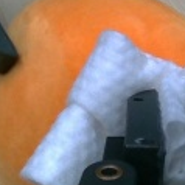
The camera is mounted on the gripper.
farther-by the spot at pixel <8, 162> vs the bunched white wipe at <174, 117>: 23mm.
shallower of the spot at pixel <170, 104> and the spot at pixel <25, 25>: The spot at pixel <170, 104>.
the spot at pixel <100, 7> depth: 124mm.
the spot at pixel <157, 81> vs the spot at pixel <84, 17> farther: The spot at pixel <84, 17>.
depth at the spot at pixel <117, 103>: 90mm.
